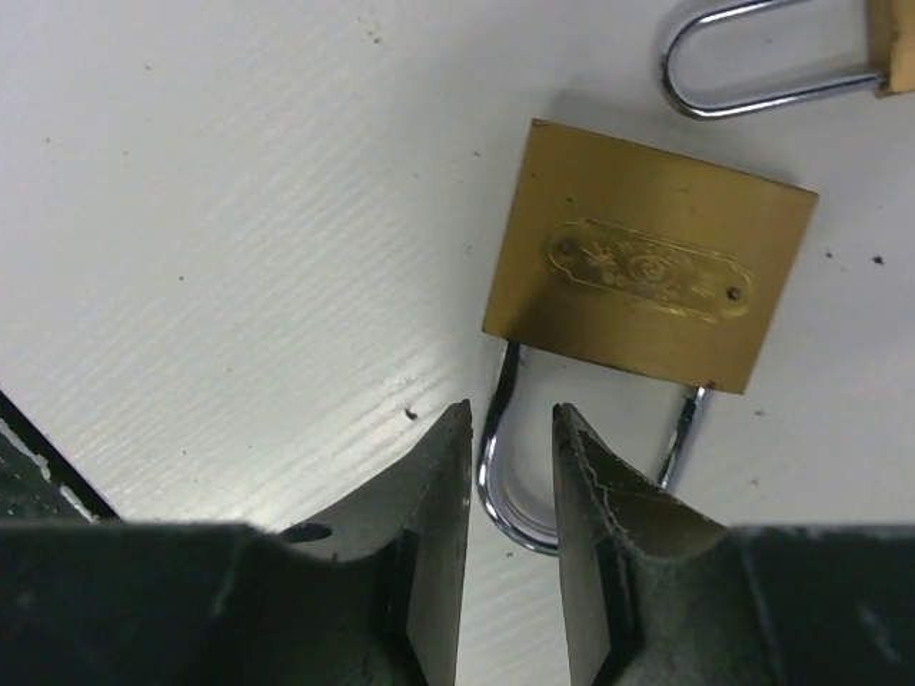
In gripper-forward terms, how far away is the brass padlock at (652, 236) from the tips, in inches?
0.9 in more.
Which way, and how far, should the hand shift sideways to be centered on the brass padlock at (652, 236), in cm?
3.2 cm to the right, approximately.
